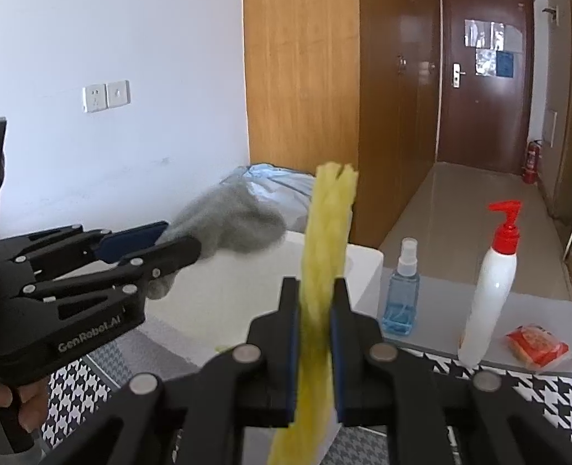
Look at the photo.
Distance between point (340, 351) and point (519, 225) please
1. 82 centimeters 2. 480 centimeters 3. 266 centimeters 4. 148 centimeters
3

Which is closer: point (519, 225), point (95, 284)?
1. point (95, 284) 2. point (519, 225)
1

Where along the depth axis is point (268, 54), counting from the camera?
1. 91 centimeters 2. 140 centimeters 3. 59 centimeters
2

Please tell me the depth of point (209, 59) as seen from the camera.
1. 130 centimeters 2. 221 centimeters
1

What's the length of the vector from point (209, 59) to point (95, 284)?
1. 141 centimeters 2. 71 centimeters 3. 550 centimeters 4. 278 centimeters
1

